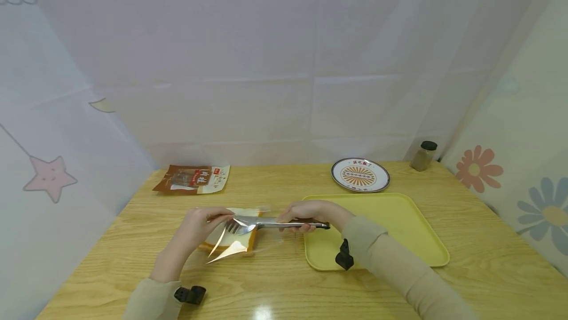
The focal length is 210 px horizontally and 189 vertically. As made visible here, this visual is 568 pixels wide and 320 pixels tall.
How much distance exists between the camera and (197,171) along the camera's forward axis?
0.678 metres

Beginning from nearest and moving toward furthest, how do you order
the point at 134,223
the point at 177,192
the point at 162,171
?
the point at 134,223
the point at 177,192
the point at 162,171

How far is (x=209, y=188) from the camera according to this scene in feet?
2.025

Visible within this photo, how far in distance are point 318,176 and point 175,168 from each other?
460mm

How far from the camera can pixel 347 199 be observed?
0.549 meters

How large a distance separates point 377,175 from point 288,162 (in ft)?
0.941

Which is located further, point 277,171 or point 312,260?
point 277,171

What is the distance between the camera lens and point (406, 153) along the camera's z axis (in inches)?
28.17

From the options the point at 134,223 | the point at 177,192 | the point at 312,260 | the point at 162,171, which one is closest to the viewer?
the point at 312,260

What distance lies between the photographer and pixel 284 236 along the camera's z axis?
0.495 metres

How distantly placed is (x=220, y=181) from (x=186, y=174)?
0.364 feet

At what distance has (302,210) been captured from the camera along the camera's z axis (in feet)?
1.383

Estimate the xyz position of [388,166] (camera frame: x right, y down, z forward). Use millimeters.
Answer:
(328, 25, 706)

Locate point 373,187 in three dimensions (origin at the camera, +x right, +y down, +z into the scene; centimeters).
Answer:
(24.4, 8.9, 62.3)

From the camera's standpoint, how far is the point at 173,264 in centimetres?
33.4

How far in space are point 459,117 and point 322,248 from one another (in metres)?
0.583

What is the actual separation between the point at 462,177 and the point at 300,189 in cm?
50.6

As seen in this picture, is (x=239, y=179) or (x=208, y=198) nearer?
(x=208, y=198)

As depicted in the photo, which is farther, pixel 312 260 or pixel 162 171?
pixel 162 171

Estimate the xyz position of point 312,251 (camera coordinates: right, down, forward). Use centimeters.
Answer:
(4.6, 21.8, 45.4)

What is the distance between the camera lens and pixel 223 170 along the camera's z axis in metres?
0.701

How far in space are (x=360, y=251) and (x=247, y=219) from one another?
9.55 inches

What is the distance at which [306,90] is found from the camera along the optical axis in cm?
54.1
